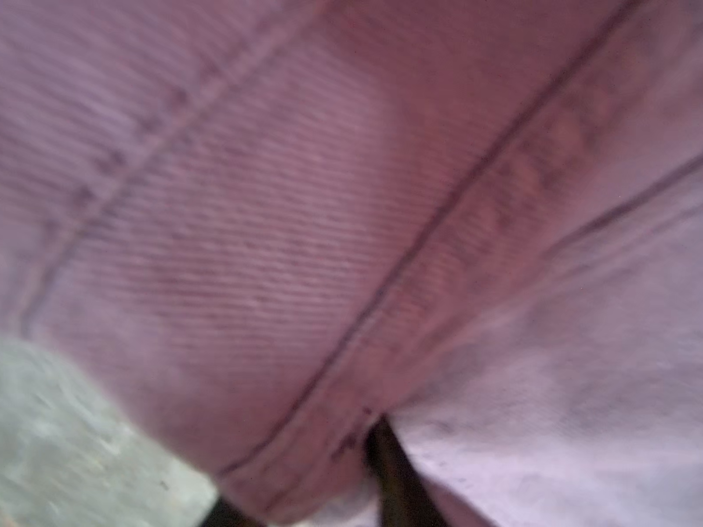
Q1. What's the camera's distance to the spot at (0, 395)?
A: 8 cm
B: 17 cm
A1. A

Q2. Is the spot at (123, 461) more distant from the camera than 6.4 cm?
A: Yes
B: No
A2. A

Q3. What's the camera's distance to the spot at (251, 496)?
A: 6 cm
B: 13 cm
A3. A

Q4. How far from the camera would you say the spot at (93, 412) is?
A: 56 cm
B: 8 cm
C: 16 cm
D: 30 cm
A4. B

